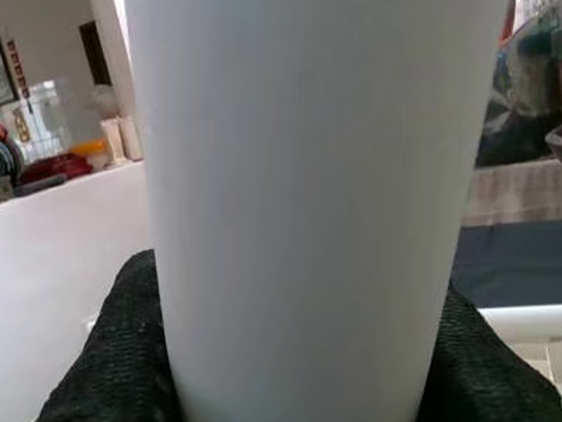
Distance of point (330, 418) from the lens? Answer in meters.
0.056 m
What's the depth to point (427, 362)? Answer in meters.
0.061 m
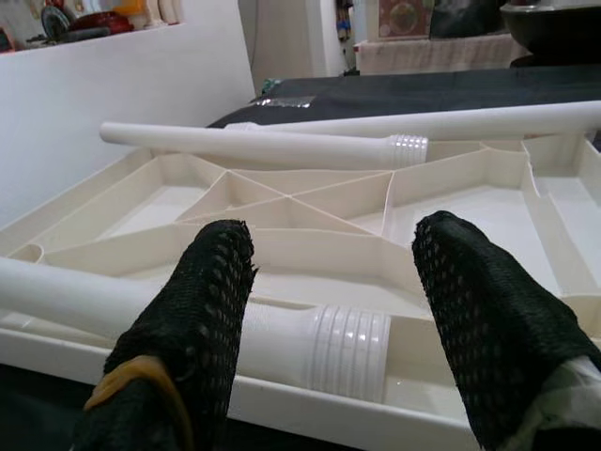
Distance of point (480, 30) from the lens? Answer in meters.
0.960 m
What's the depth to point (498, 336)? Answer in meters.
0.062 m
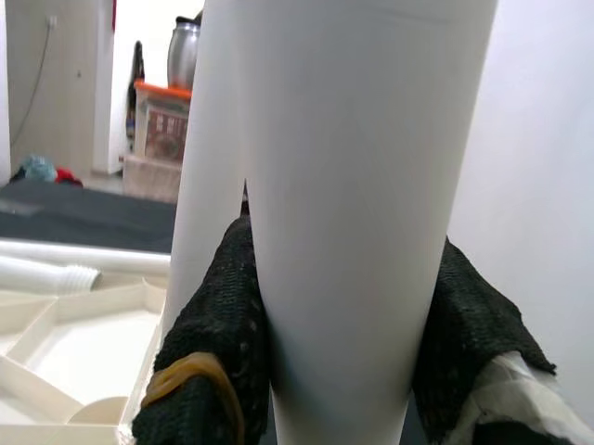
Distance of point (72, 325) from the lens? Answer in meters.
0.375 m
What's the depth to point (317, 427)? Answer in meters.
0.068 m
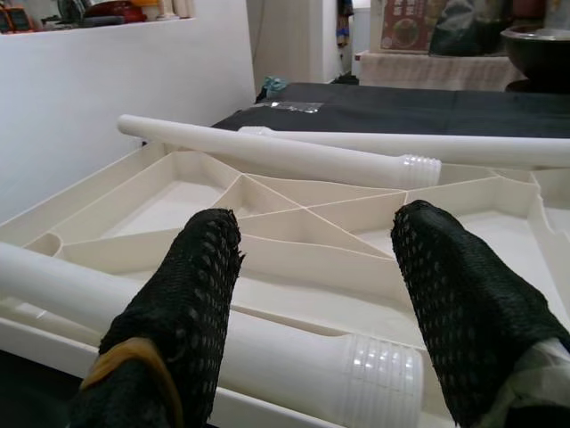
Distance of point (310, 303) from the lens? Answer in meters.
0.232 m
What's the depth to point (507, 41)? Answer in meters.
0.767 m
